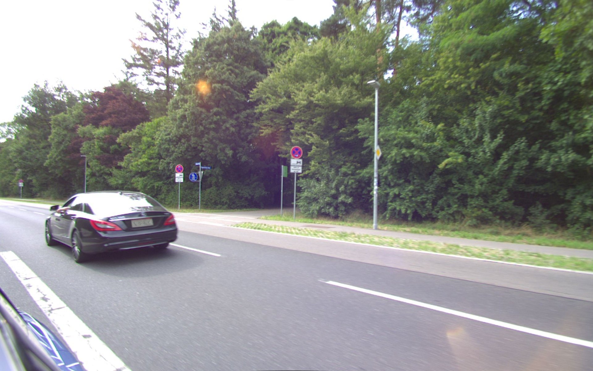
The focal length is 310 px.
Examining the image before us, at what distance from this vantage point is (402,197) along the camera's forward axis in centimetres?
1264

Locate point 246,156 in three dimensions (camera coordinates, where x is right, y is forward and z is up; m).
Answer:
(-3.63, 24.51, 2.19)

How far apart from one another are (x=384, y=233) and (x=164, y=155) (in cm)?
1970

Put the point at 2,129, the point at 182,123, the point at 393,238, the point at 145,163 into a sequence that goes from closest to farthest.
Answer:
the point at 393,238, the point at 182,123, the point at 145,163, the point at 2,129

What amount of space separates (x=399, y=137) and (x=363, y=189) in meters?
3.42

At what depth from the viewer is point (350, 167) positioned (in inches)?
654

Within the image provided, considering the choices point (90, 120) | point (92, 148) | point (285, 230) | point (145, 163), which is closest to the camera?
point (285, 230)

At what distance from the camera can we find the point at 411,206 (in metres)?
12.5

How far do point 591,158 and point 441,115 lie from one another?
25.1 feet

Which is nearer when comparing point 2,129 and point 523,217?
point 523,217

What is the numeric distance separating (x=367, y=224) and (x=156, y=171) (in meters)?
21.7

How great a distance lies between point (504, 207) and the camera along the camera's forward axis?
36.8 ft

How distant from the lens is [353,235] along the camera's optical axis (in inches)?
388

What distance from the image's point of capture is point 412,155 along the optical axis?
40.6ft

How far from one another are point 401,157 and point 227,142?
50.3 ft

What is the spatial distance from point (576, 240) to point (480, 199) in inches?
117

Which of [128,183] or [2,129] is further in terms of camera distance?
[2,129]

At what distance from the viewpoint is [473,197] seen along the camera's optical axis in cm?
1219

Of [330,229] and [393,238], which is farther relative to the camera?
[330,229]

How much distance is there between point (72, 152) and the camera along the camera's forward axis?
124ft

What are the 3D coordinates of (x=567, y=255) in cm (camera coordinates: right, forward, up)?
(607, 678, -152)

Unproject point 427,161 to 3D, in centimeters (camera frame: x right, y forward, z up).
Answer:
(529, 1198, 85)

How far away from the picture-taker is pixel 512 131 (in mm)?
12062
